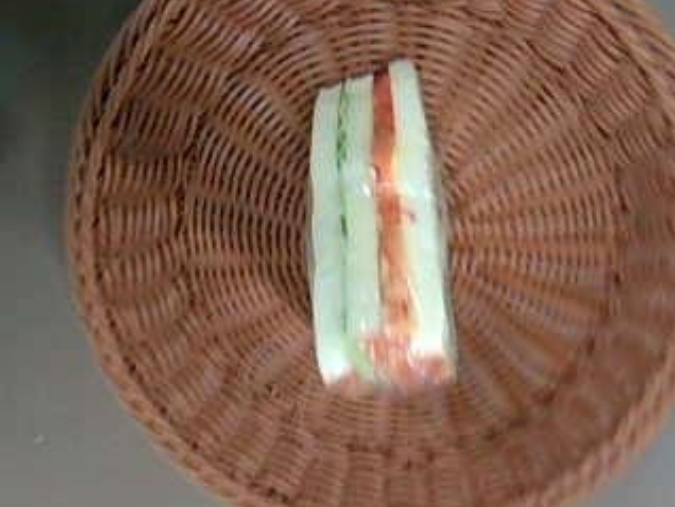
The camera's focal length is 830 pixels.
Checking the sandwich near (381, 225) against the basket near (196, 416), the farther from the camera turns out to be the basket.
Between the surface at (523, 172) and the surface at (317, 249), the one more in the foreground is the surface at (317, 249).
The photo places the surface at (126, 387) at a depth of 399 mm.
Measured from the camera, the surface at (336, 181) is 349 mm away.
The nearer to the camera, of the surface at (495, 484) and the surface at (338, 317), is the surface at (338, 317).
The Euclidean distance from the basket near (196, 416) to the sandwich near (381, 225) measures 154 mm.
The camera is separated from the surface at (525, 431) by 406 mm.
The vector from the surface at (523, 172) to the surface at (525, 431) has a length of 129 mm.
